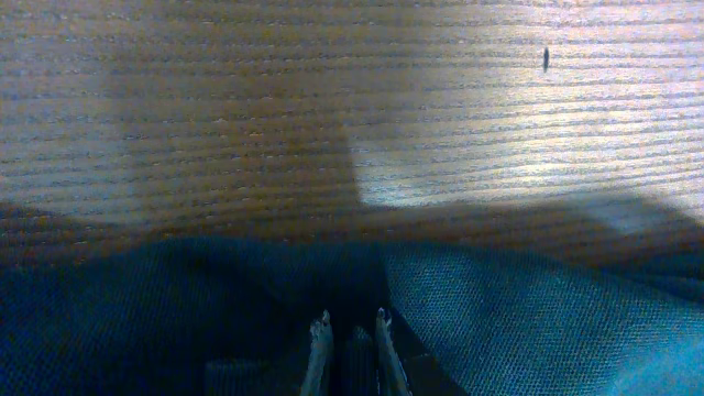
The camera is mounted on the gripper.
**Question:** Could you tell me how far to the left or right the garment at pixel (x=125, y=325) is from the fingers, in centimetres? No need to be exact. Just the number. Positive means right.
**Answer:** -5

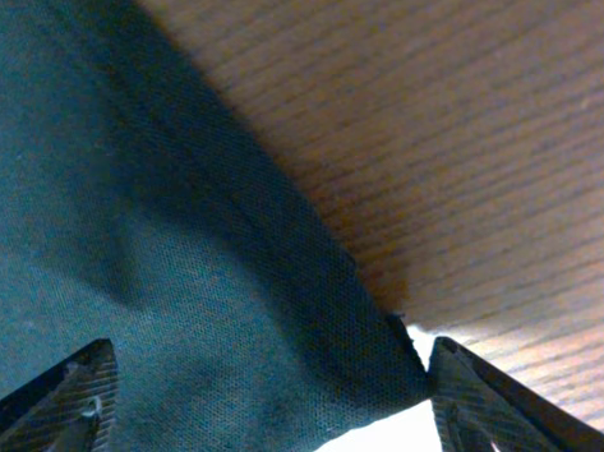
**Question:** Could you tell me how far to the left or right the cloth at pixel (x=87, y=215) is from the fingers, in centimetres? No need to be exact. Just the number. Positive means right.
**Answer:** -5

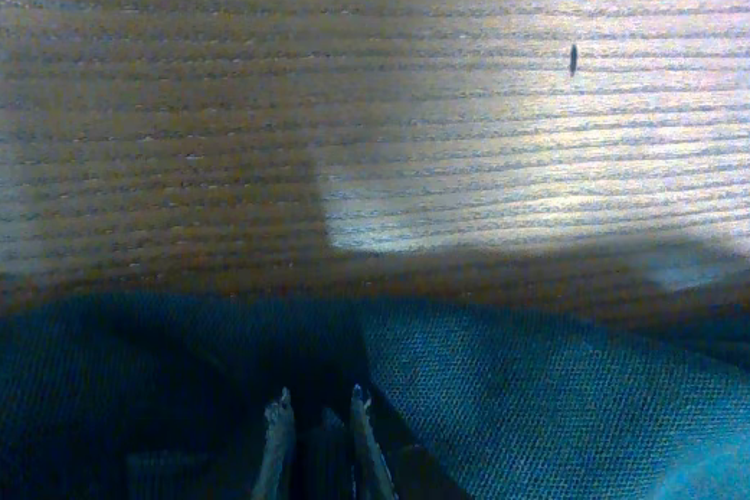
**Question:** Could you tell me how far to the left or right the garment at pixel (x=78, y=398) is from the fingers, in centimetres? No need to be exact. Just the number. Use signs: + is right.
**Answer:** -4

